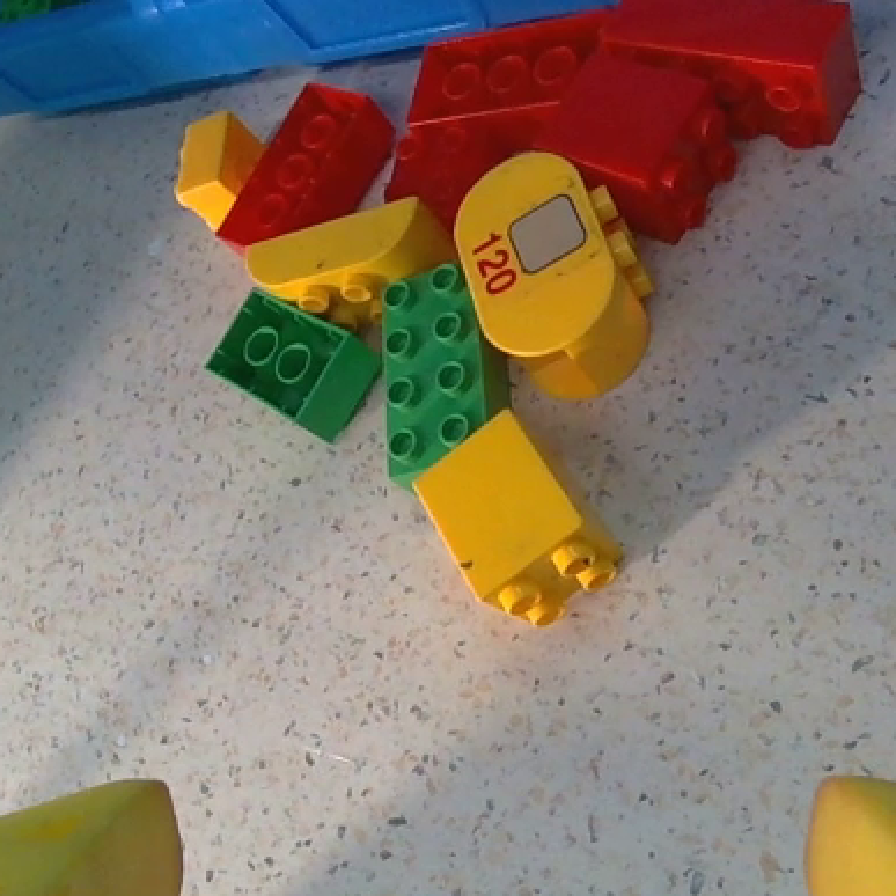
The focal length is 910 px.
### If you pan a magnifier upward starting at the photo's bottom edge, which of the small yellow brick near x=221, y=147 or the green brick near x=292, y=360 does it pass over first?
The green brick

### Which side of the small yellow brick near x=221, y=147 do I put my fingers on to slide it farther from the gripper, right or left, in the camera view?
Right

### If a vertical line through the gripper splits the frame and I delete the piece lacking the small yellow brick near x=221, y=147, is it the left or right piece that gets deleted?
Right

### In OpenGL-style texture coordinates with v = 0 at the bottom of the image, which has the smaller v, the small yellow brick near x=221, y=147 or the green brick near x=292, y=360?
The green brick

